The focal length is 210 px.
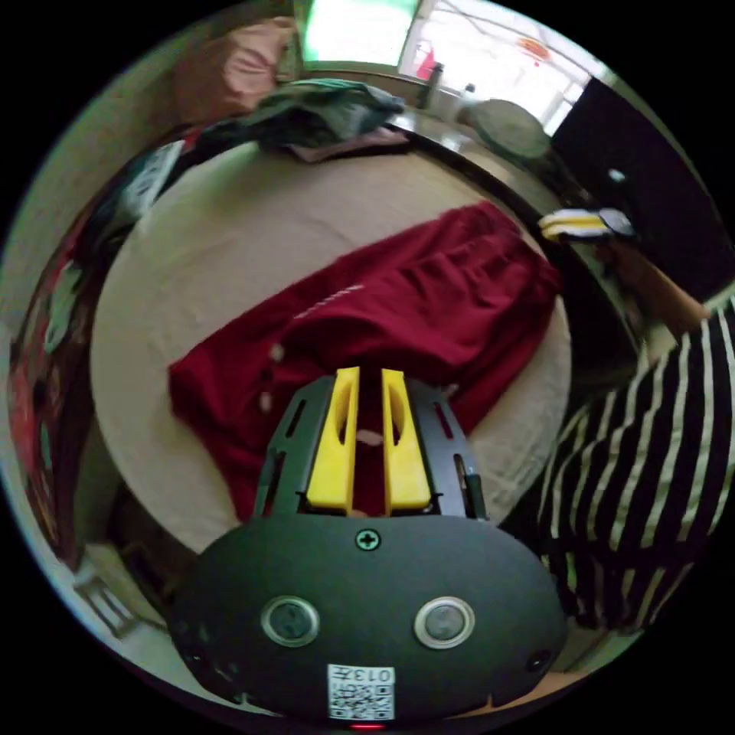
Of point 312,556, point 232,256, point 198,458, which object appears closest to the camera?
point 312,556

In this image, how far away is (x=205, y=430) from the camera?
0.185 m

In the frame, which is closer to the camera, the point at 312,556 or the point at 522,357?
the point at 312,556

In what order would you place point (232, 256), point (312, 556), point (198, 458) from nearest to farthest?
point (312, 556), point (198, 458), point (232, 256)

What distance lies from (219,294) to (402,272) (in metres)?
0.240

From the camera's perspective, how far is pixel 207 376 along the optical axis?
194 millimetres

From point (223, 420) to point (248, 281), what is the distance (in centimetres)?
17.5

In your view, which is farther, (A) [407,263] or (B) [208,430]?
(A) [407,263]

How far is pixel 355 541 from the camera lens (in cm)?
4.4

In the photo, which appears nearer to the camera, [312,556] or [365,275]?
[312,556]

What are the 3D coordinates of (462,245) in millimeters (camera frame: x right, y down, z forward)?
(143, -198, 284)

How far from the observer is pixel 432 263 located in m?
0.256

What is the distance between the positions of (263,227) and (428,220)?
10.69 inches

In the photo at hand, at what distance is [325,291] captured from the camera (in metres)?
0.242

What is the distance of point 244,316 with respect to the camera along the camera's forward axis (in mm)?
218

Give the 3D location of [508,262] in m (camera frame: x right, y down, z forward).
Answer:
(0.225, -0.178, 0.281)

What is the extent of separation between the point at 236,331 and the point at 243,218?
0.703ft

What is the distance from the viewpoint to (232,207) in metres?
0.260

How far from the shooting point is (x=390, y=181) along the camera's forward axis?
1.066ft

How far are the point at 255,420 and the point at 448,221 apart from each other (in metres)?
0.406

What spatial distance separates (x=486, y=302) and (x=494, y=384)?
10.8cm

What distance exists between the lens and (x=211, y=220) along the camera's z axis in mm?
249

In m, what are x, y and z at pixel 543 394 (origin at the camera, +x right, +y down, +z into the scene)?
(0.275, 0.036, 0.275)
